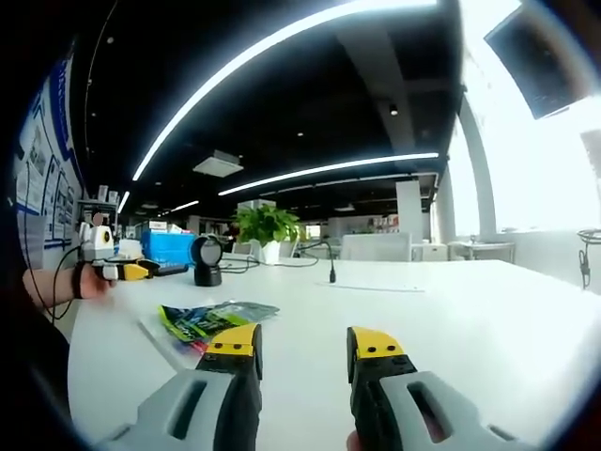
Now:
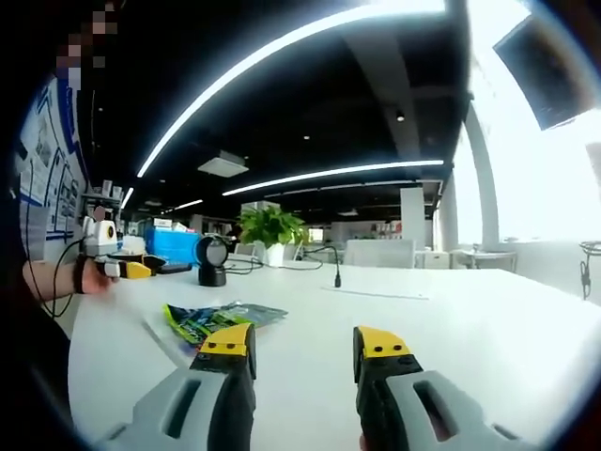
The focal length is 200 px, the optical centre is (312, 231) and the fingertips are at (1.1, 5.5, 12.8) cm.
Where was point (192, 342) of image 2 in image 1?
[184, 340]
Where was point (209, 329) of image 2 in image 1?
[201, 327]
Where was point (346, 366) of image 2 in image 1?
[340, 362]
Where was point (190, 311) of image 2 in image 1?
[184, 311]
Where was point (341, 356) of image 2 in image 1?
[336, 351]
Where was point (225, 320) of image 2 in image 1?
[218, 319]
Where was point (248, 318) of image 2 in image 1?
[241, 315]
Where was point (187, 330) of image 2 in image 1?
[180, 329]
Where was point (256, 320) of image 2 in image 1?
[250, 318]
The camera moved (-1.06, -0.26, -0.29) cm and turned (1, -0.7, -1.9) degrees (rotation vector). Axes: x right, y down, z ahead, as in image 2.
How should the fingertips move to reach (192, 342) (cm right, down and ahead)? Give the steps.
In image 1: (184, 340)
Lens distortion: too large to triangulate
Estimated depth ≈ 15.7 cm
Right of the camera ≈ -12.7 cm
Down from the camera ≈ 11.7 cm
Offset = (right, down, depth) - fingertips = (-12.7, 11.7, 15.7) - (1.1, 5.5, 12.8) = (-13.8, 6.2, 2.9) cm
Between the fingers? no
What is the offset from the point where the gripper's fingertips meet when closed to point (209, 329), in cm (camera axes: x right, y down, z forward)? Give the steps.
In image 1: (201, 327)
Lens distortion: too large to triangulate
Estimated depth ≈ 19.4 cm
Right of the camera ≈ -12.3 cm
Down from the camera ≈ 11.7 cm
Offset = (right, down, depth) - fingertips = (-12.3, 11.7, 19.4) - (1.1, 5.5, 12.8) = (-13.4, 6.2, 6.6) cm
Between the fingers? no
